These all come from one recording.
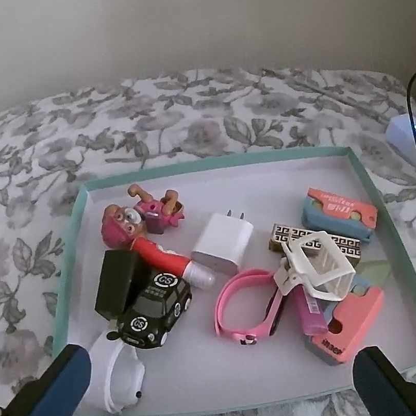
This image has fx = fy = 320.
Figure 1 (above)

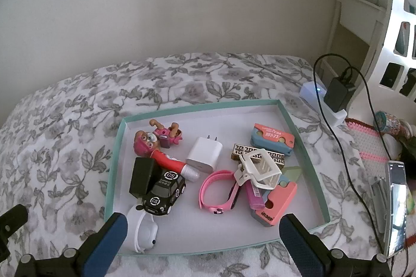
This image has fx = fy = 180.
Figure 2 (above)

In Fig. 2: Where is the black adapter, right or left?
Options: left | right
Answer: right
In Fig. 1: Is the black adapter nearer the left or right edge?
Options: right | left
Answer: left
